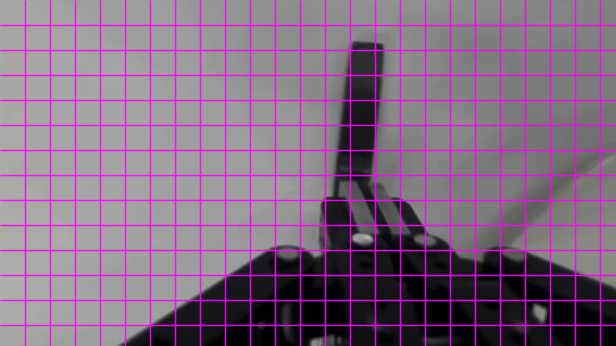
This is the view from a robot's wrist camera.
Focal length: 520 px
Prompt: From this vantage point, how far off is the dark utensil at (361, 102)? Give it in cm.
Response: about 16.6 centimetres

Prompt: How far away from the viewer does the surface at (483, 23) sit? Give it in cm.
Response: about 16.4 centimetres

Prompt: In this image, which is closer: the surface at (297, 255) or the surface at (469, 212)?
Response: the surface at (297, 255)

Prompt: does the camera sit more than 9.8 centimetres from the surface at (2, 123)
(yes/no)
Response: yes

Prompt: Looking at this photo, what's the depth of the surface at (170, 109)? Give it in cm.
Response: about 16.9 centimetres

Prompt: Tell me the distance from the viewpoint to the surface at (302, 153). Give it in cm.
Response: about 17.4 centimetres

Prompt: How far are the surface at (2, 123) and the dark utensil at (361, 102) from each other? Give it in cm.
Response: about 12.1 centimetres

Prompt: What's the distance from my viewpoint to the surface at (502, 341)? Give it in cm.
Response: about 8.9 centimetres

